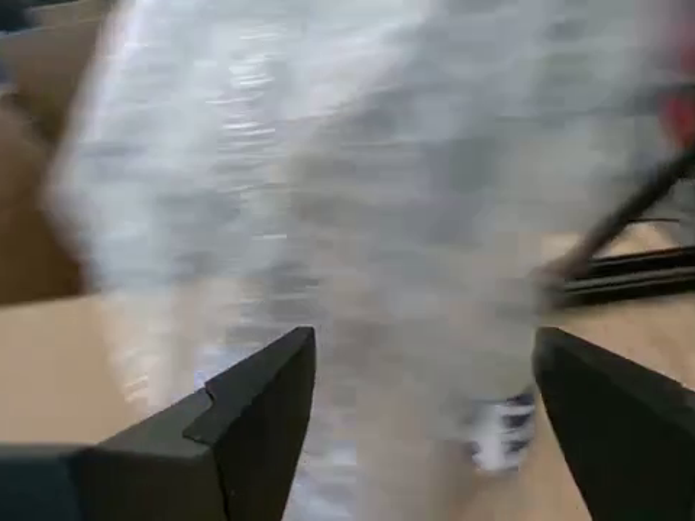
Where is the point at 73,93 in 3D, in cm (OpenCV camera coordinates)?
(-26.2, -16.0, 46.9)

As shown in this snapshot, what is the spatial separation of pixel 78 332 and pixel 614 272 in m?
0.567

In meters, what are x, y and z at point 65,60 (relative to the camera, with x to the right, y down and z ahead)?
(-0.260, -0.186, 0.454)

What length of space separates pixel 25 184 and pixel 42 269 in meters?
0.077

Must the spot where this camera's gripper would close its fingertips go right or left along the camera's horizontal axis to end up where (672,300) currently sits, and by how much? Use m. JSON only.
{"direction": "right", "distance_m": 0.371}

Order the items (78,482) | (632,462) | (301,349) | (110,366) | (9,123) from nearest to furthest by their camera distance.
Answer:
(78,482) < (632,462) < (301,349) < (110,366) < (9,123)

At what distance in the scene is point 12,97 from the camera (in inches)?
17.85

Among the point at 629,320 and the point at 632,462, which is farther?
the point at 629,320

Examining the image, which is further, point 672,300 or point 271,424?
point 672,300

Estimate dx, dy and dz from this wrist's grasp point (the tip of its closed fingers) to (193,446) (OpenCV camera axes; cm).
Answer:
(-3.7, 0.2, -5.1)

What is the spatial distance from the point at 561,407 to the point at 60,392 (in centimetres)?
21.9

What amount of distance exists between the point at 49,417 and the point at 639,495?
228 mm

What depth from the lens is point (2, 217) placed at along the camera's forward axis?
1.322ft

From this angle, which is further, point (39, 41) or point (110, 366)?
point (39, 41)

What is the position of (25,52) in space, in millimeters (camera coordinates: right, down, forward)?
(-296, -192, 455)

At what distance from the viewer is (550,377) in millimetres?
94

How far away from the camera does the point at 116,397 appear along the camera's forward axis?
21.2 centimetres

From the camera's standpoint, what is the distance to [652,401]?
67 mm

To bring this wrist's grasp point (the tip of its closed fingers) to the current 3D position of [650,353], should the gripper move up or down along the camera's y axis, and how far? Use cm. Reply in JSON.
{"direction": "down", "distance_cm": 7.9}

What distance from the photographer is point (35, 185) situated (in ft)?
1.457

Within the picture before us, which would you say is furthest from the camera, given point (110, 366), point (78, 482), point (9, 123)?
point (9, 123)

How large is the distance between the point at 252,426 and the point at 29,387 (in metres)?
0.211

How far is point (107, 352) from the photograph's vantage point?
234mm

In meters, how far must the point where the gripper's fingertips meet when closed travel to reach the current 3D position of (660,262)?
0.585

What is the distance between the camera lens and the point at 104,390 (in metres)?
0.216

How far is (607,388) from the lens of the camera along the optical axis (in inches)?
2.89
